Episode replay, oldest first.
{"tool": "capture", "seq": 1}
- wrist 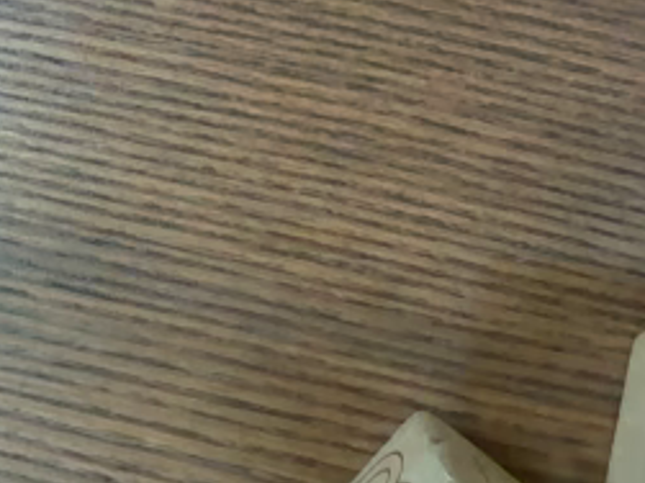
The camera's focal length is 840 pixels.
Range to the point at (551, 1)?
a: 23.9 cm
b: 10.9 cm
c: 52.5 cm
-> b
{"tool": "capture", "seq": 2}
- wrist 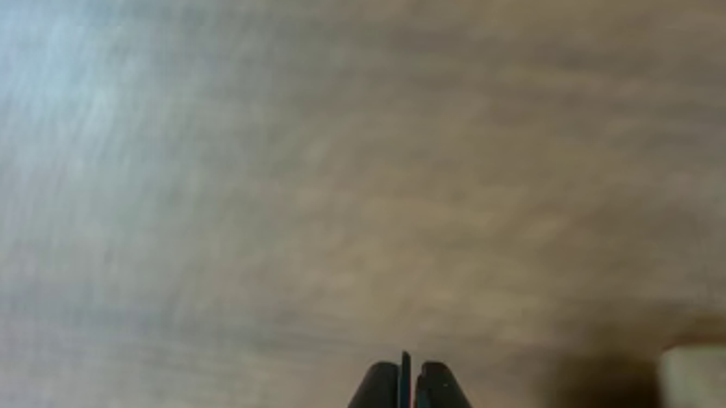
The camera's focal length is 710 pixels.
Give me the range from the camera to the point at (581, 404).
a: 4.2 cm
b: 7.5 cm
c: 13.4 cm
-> c
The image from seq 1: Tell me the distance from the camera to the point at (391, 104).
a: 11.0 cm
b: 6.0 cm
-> a
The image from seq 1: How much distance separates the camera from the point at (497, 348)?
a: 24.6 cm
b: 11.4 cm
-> b
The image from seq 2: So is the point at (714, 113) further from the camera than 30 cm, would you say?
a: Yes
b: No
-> b
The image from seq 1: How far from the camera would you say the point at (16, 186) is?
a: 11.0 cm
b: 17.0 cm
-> a
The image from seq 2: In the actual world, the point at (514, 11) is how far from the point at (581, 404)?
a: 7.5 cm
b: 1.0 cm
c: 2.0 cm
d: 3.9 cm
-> a
